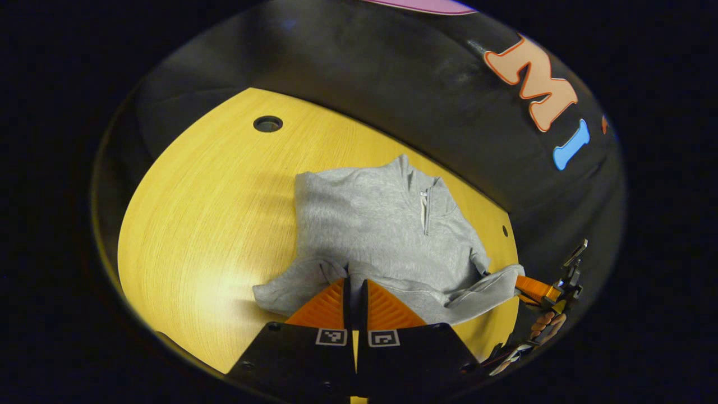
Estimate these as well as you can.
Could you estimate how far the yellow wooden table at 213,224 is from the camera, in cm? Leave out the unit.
15.5

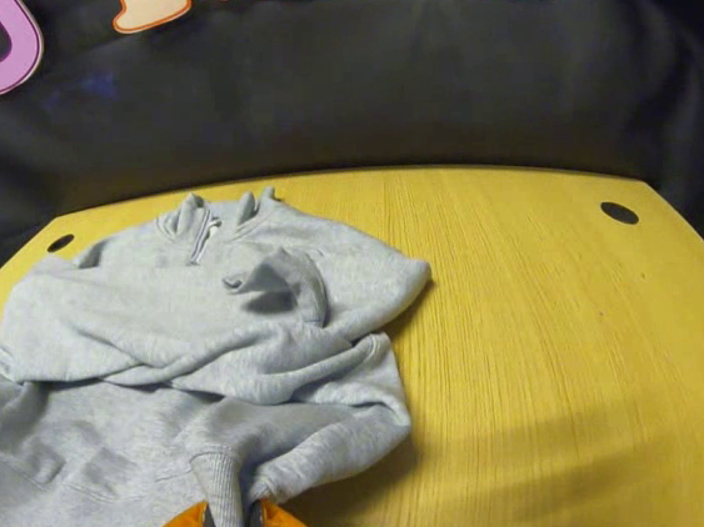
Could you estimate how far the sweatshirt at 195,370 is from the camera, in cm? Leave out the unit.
24.5

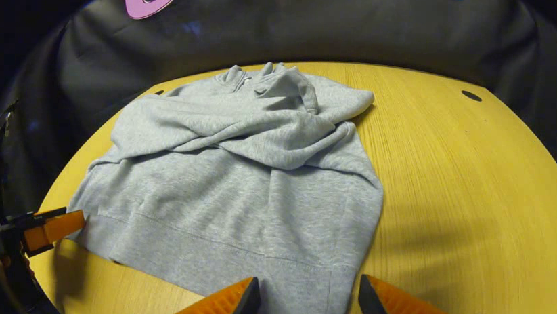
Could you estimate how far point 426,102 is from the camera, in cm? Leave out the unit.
32.2

